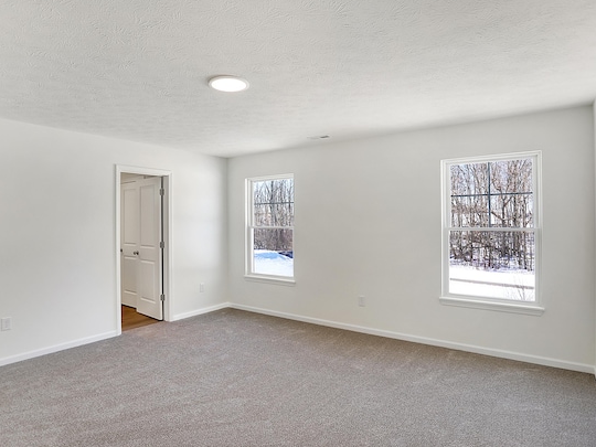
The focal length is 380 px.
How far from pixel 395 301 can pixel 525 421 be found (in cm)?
187

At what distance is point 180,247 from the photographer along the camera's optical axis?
5209mm

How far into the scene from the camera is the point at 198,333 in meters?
4.53

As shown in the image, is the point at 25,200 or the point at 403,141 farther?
the point at 403,141

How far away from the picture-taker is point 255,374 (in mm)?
3367

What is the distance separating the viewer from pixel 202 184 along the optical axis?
18.1 ft

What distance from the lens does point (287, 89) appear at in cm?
286

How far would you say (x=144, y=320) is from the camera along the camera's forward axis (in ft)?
16.9

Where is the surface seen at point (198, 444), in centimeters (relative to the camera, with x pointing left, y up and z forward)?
(62, -136, 230)

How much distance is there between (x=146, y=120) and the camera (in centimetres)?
363

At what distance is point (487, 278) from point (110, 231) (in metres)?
4.20

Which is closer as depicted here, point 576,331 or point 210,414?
point 210,414

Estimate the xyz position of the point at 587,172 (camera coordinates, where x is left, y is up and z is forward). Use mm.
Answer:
(-2538, 447, 3427)

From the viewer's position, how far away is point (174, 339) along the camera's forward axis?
14.2 ft

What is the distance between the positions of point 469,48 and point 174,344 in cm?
385

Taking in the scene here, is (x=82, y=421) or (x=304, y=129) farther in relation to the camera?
(x=304, y=129)

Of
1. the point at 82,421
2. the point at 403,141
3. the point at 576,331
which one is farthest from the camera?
the point at 403,141

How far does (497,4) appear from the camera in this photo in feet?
5.90

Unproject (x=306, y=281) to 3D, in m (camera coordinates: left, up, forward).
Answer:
(-0.11, -0.79, 5.14)

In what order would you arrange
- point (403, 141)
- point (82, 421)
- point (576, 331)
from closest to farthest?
1. point (82, 421)
2. point (576, 331)
3. point (403, 141)

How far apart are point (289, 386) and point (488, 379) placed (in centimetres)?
170

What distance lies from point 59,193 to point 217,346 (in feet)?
7.73

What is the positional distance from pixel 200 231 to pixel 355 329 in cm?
258
